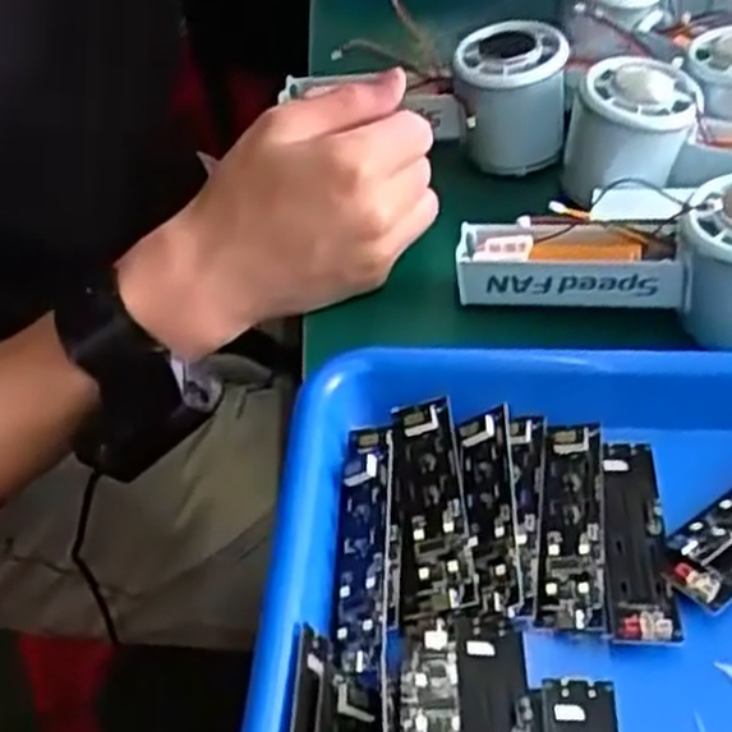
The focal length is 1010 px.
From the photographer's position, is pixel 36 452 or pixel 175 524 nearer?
pixel 36 452

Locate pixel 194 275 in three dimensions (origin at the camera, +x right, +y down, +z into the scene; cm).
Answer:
(-7.5, -4.0, 44.9)

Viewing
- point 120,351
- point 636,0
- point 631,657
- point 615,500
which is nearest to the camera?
point 631,657

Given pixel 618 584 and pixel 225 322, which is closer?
pixel 618 584

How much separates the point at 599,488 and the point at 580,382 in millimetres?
45

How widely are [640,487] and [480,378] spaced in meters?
0.07

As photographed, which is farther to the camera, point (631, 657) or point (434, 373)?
point (434, 373)

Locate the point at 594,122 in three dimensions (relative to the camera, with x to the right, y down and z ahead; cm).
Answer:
(11.0, -11.7, 49.1)

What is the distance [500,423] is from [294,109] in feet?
0.56

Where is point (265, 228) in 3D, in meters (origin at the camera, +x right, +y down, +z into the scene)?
(-0.044, -0.060, 0.446)

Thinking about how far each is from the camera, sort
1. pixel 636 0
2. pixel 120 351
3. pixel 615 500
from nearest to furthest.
pixel 615 500 < pixel 120 351 < pixel 636 0

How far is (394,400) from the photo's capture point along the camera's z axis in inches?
16.02

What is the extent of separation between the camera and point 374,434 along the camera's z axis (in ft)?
1.32

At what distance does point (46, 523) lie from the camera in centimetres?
60.3

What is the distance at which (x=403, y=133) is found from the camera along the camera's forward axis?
1.489 feet

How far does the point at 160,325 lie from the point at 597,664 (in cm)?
24.6

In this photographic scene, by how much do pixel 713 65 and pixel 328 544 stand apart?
31.8 centimetres

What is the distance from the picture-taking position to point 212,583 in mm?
589

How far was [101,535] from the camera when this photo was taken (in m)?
0.61

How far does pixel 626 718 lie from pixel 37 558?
0.42 meters

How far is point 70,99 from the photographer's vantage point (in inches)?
21.18

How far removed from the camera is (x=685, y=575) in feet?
1.14

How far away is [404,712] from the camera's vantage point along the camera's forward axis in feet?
1.04
